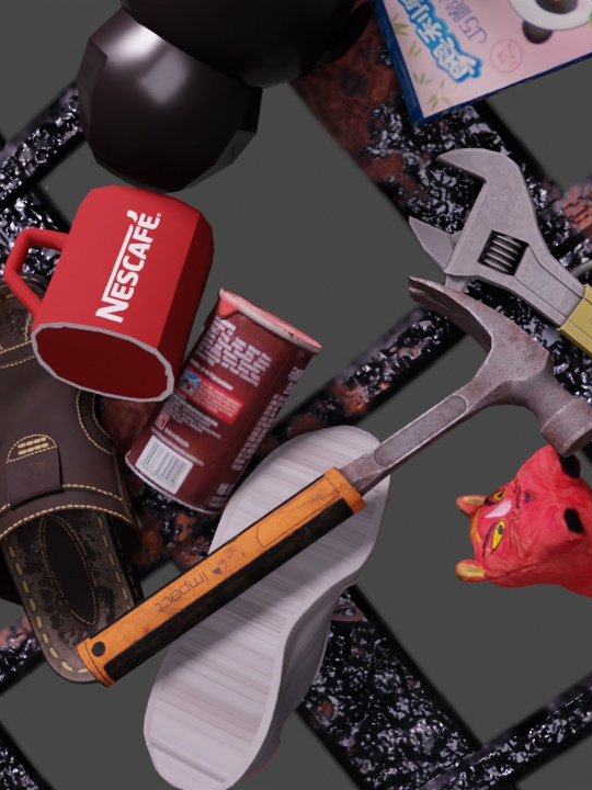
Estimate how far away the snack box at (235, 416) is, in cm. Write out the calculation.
Endpoints: (274, 314), (168, 498)
Physical size ≈ 12.9 cm
Size in the image = √((274 - 168)² + (498 - 314)²) = 212 px
Focal length ≈ 1010 px
Depth = focal length · physical size / size in the image = 1010 · 12.9 / 212 = 61.5 cm
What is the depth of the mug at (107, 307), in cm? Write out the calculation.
Endpoints: (110, 185), (111, 398)
Physical size ≈ 12.5 cm
Size in the image = √((111 - 110)² + (398 - 185)²) = 213 px
Depth = focal length · physical size / size in the image = 1010 · 12.5 / 213 = 59.3 cm
